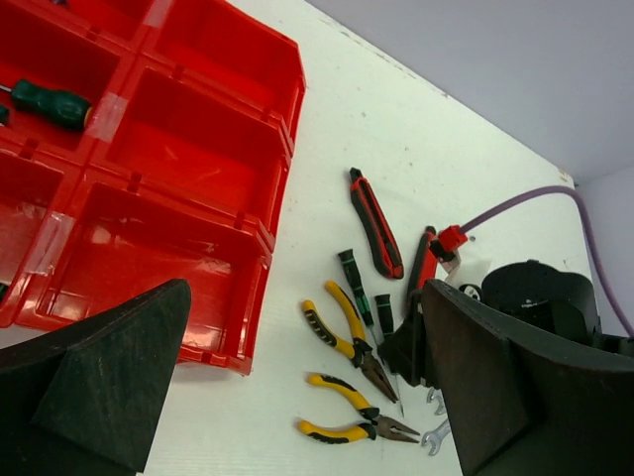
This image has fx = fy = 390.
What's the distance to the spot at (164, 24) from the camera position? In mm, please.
355
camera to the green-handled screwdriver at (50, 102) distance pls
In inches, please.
12.8
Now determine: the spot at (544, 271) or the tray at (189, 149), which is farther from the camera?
tray at (189, 149)
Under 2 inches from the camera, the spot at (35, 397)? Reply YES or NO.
NO
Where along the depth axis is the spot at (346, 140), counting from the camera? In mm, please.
548
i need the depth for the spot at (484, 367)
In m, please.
0.093
